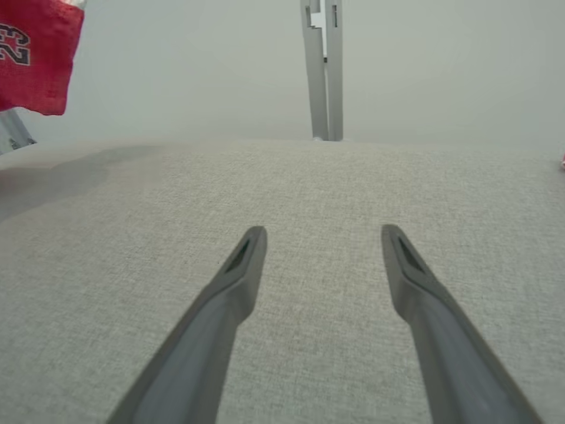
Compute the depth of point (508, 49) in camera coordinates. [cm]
46.1 cm.
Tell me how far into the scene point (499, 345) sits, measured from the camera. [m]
0.136 m.
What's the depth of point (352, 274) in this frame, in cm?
18.4 cm.
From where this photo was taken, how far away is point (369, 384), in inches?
5.3 in.
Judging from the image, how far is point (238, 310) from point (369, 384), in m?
0.092 m.
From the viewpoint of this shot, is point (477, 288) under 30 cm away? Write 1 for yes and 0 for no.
1
